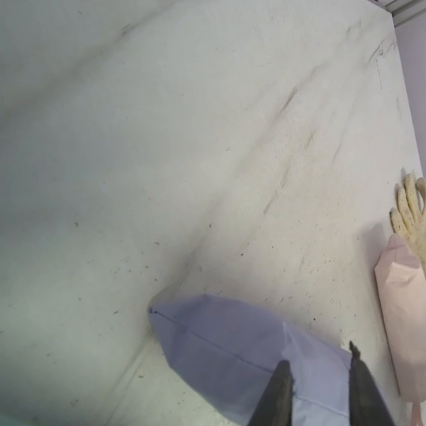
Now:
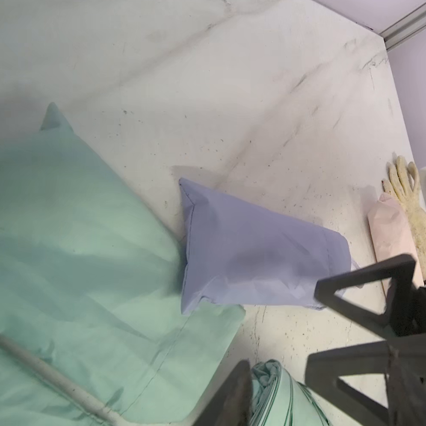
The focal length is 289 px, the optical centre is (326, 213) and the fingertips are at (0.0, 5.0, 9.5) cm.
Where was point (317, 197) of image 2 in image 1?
[312, 272]
